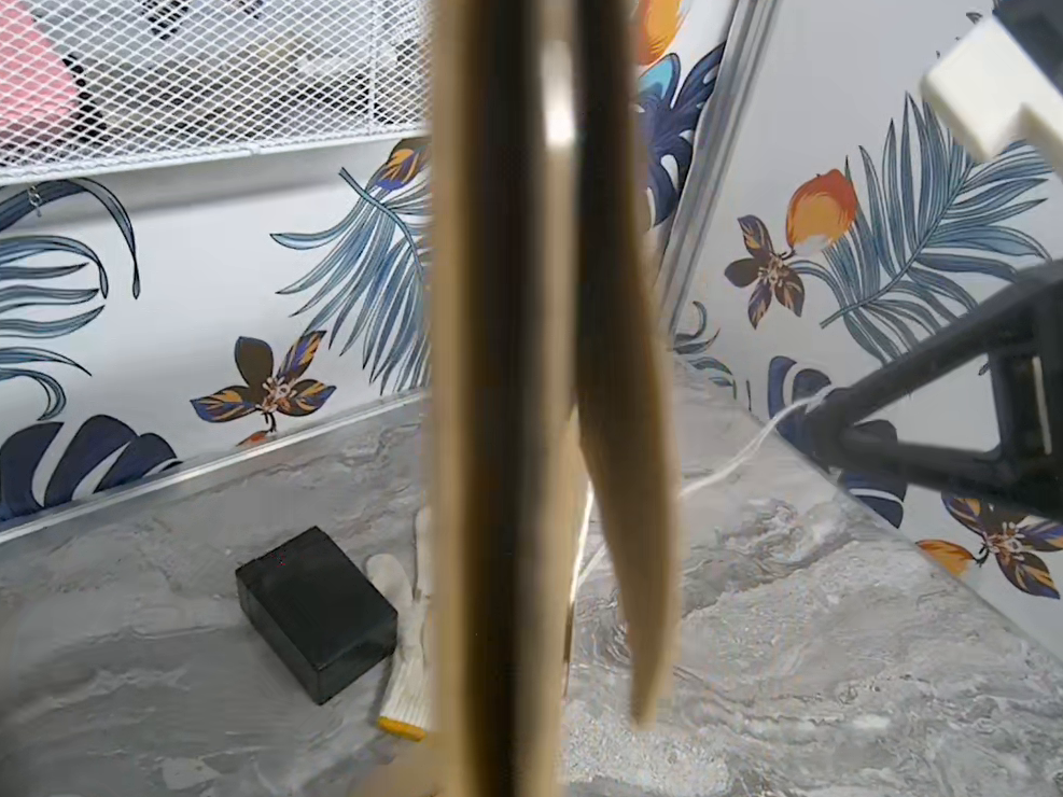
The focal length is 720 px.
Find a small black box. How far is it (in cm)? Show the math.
Location: (323, 616)
Edge pixels: (270, 552), (366, 670)
Apparent size = √((366 - 270)² + (670 - 552)²) = 152 px
True size ≈ 10.9 cm
Depth = focal length × true size / apparent size = 720 × 10.9 / 152 = 51.6 cm
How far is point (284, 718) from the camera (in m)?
0.492
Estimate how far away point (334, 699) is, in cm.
50.8
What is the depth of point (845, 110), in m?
0.713
